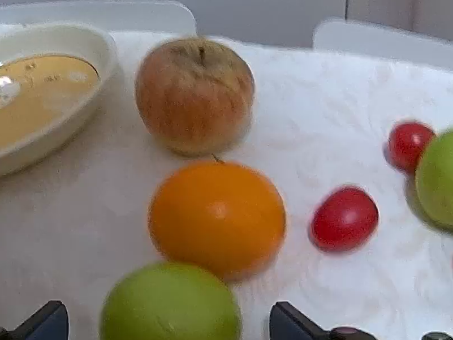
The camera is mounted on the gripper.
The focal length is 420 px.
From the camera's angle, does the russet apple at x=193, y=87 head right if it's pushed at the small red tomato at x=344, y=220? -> Yes.
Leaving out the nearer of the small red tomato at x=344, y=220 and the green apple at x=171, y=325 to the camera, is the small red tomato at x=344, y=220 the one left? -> Yes.
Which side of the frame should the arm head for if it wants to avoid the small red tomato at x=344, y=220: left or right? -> Left.
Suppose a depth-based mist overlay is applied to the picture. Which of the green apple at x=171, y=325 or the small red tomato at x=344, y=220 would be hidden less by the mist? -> The green apple.
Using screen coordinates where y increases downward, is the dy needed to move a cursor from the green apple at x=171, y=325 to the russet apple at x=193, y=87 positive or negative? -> Negative.
